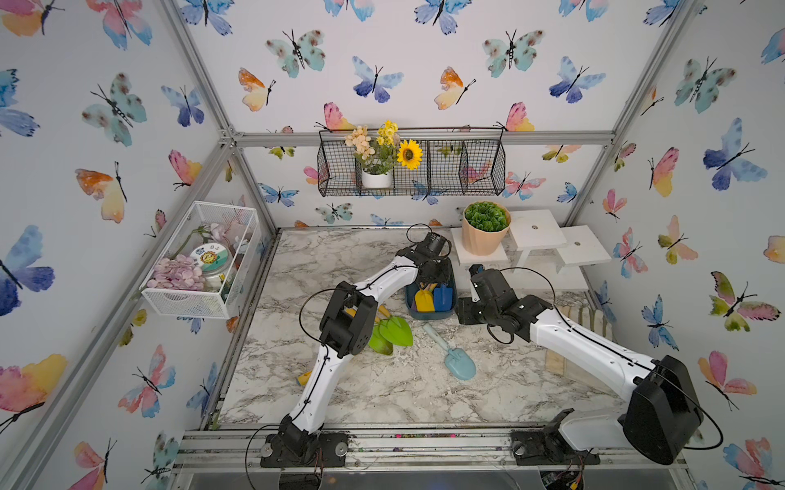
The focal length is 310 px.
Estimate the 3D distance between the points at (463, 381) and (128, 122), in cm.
99.9
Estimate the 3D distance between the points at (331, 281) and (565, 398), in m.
0.79
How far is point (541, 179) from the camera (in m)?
1.10
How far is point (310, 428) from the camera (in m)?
0.64
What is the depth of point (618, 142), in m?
0.95
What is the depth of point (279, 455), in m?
0.74
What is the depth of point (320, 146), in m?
0.93
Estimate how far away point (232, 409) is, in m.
0.82
